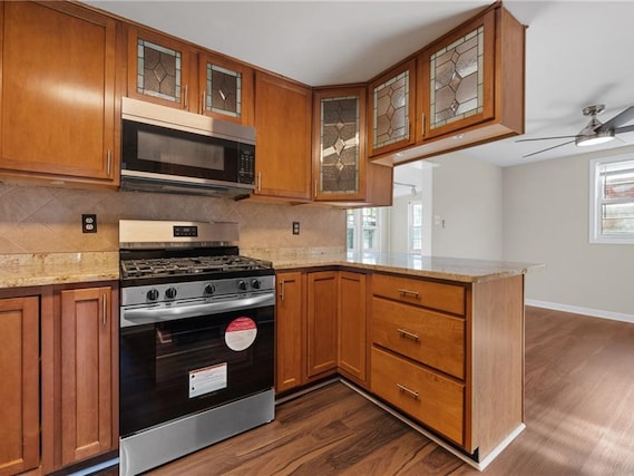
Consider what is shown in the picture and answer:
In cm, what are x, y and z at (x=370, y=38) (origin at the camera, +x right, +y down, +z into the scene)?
(32, -121, 178)

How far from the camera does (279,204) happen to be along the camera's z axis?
248cm

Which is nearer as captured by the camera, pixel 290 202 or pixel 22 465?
pixel 22 465

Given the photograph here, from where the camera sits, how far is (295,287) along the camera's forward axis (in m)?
1.95

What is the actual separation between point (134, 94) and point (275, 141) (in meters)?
0.91

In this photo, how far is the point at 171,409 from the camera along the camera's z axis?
1415 mm

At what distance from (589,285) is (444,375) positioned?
177 inches

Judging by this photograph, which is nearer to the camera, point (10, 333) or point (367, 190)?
point (10, 333)

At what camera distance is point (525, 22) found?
1720 millimetres

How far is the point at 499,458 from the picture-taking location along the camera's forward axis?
1.55 m

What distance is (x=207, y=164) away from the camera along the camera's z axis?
5.80ft

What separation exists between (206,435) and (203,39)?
2.27m

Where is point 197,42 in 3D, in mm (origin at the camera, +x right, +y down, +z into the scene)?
(-742, -1207, 1765)

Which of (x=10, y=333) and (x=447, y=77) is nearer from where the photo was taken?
(x=10, y=333)

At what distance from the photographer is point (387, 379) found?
72.3 inches

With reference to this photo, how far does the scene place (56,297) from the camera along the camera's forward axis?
120cm

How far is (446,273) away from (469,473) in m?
0.96

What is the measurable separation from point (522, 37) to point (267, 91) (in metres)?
1.57

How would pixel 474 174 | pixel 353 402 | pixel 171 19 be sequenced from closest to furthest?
pixel 171 19 → pixel 353 402 → pixel 474 174

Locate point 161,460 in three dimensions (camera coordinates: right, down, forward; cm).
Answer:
(-77, 109, 139)

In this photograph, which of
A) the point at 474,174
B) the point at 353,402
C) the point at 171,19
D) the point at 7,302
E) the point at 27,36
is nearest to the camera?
the point at 7,302

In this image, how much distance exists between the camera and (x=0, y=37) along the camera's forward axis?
1257 mm

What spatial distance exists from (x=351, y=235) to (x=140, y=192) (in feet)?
14.7
